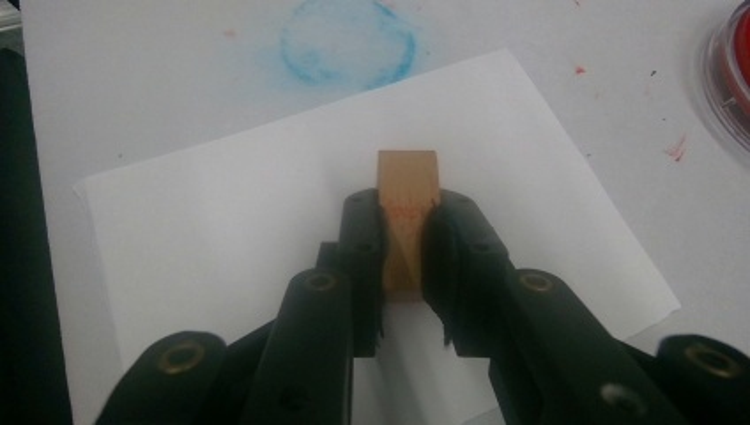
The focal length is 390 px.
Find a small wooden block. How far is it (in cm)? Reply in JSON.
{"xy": [407, 181], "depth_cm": 9.7}
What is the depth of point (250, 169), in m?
0.120
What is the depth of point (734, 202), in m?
0.125
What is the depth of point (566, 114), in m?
0.133
